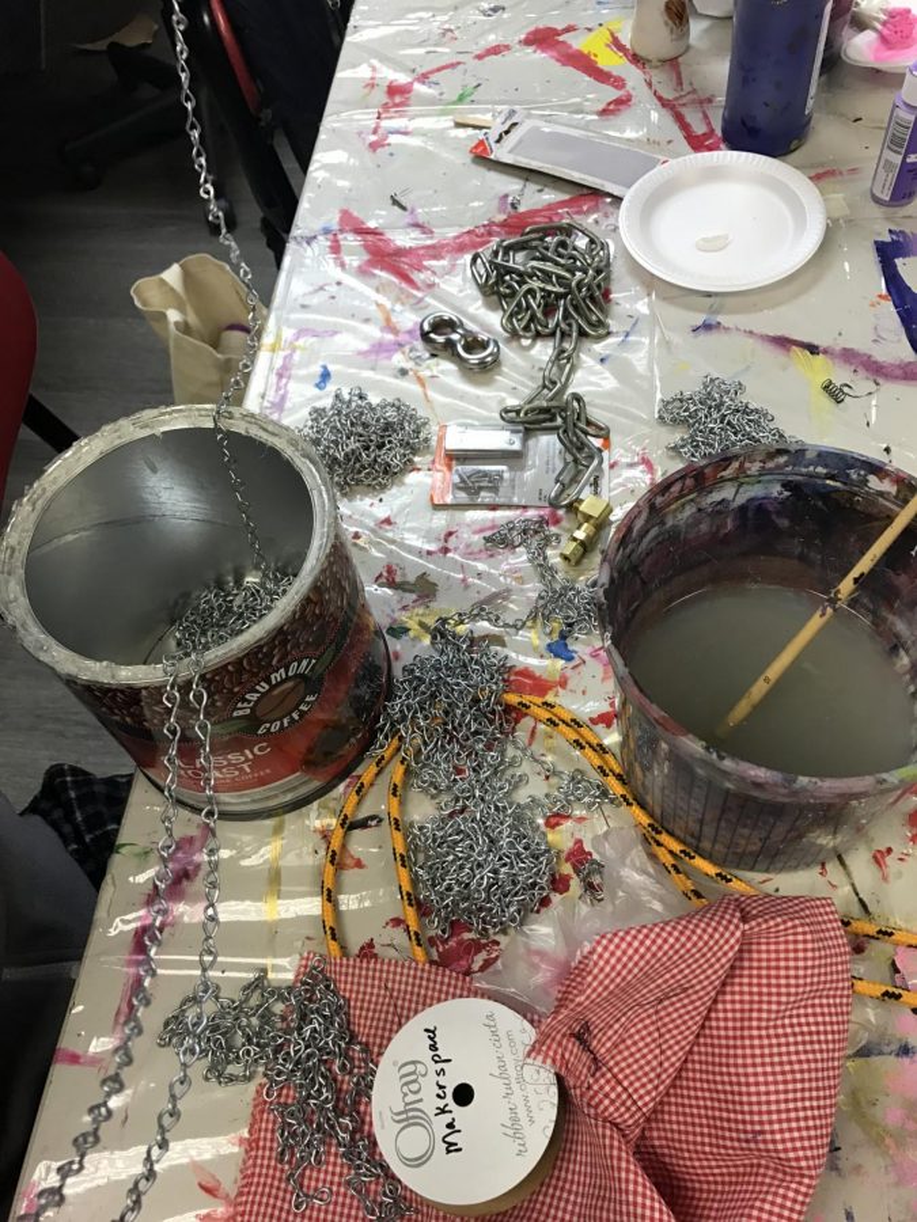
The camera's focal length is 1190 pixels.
* **the offray label near <462, 1101> physical width (mm):** 105
* **the white paper plate near <723, 221> longest dimension (mm):** 155
* **closest to lens, the white paper plate near <723, 221> or the offray label near <462, 1101>:** offray label
* **measured depth of the tangled pile of chain near <468, 786> (mm):** 712
